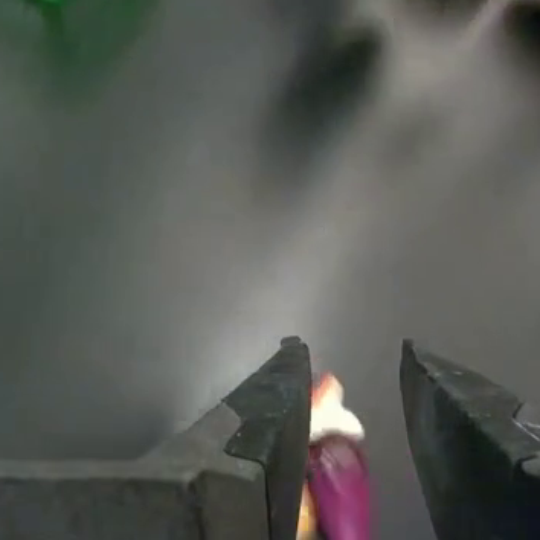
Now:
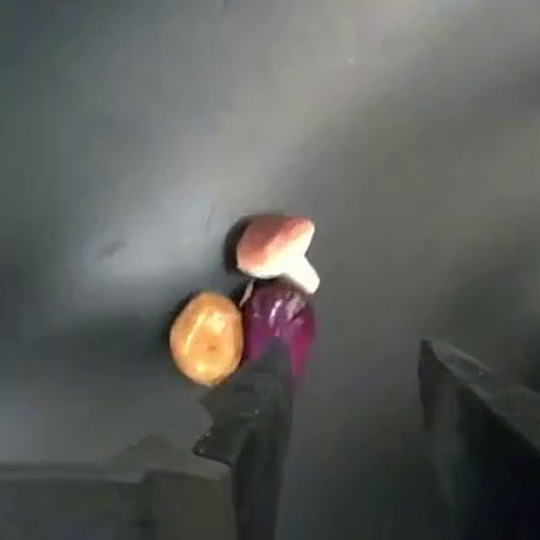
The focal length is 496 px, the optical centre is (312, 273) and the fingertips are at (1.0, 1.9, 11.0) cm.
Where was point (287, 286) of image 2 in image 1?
[334, 435]
